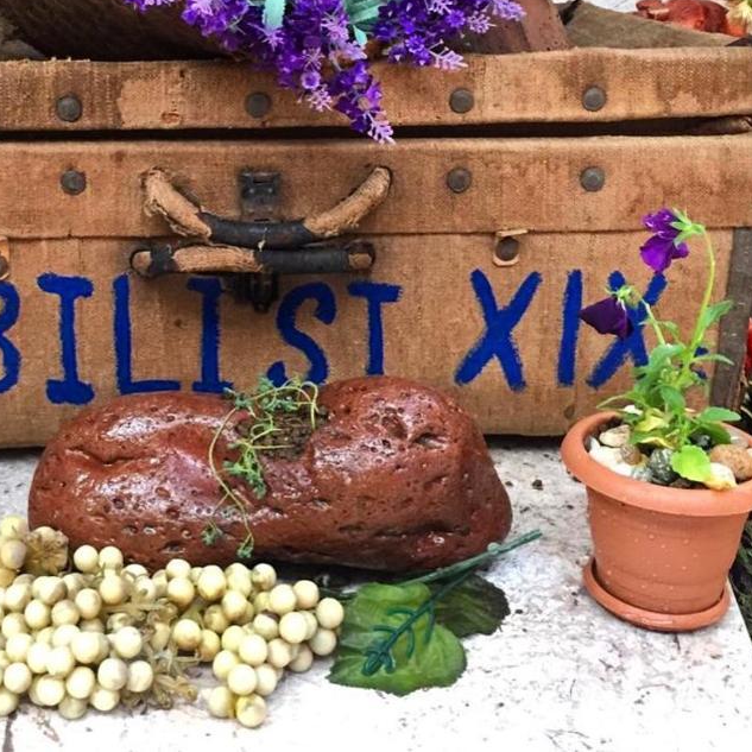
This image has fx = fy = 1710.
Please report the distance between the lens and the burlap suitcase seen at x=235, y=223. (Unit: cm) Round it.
99 cm
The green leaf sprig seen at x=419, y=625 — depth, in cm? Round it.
88 cm
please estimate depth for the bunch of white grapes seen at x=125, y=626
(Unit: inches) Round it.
33 in
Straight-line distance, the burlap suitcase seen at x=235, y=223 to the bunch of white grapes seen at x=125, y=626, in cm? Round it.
25 cm
